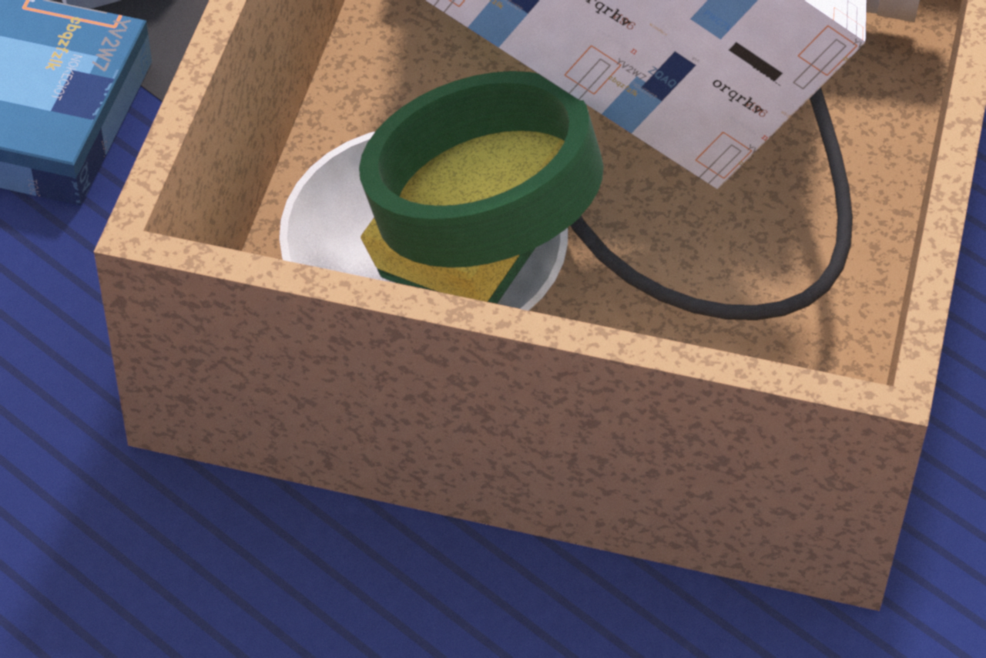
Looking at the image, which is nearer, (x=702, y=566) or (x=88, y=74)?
(x=702, y=566)

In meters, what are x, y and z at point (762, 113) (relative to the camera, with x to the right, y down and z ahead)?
(0.103, -0.082, 0.952)

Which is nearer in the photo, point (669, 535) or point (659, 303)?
point (669, 535)

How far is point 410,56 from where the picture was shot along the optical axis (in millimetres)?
1114

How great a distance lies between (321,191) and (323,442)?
0.13 meters

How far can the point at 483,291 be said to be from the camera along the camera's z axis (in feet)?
3.20

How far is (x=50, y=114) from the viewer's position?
41.60 inches

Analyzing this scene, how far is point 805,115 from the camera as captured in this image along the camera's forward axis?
1095 mm

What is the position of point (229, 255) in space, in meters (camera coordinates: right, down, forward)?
(-0.094, -0.026, 0.891)

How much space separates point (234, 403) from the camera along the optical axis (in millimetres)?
944

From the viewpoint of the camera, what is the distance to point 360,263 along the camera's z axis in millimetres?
1035

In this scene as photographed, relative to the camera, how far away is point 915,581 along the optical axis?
3.125 ft

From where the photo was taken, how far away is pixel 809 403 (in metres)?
0.85

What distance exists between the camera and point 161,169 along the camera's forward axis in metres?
0.92

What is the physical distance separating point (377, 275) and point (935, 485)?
0.797 feet

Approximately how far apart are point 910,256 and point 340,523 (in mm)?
270

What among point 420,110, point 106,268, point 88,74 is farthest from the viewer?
point 88,74

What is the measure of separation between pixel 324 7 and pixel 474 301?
0.872 feet

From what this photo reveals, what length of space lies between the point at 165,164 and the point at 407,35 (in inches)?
9.16

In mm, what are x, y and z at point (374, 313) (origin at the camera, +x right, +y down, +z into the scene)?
(-42, -6, 877)

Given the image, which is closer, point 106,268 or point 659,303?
point 106,268

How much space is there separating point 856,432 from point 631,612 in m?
0.13

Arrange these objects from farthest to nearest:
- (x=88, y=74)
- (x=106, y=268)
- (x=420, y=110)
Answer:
(x=88, y=74) → (x=420, y=110) → (x=106, y=268)
